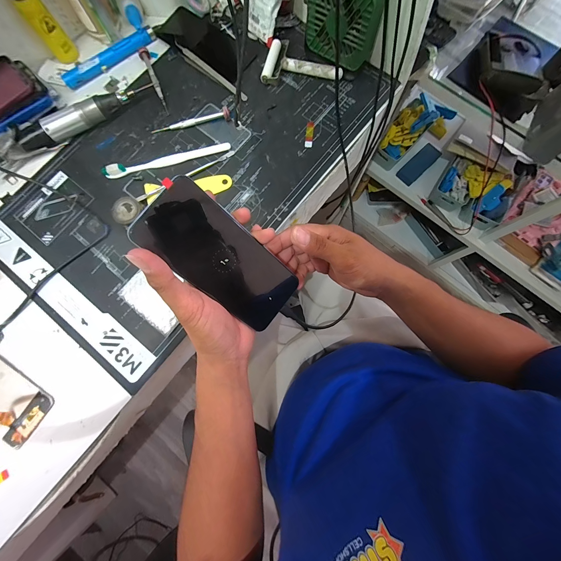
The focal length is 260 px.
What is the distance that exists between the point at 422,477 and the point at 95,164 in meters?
0.540

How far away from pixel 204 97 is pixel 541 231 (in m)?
1.027

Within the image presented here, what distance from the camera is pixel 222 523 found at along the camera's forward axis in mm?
251

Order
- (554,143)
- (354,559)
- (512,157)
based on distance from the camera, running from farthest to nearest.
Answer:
(512,157) > (554,143) > (354,559)

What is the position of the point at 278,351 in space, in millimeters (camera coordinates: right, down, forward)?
(-4, 138, 507)

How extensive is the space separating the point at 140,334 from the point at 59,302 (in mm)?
125

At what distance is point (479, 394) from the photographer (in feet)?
0.749

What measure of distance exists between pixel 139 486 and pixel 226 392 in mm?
1153

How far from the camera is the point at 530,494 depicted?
0.491ft

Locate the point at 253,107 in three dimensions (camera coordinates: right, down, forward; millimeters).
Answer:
(-42, -274, 413)

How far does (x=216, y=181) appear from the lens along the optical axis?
38.8 centimetres

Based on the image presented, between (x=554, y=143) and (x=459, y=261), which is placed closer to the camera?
(x=554, y=143)

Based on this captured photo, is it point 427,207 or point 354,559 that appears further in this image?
point 427,207

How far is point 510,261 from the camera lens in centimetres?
83.9

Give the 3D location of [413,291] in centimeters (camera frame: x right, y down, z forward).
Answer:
(15.4, 1.2, 30.4)

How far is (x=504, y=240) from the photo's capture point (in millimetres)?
834

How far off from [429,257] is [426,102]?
1.932ft

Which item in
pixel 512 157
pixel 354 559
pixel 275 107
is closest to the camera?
pixel 354 559

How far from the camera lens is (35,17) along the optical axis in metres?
0.378

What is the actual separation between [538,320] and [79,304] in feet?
4.773

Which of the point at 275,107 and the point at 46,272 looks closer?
the point at 46,272

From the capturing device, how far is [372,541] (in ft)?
0.547

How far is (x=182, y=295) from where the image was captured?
0.708ft
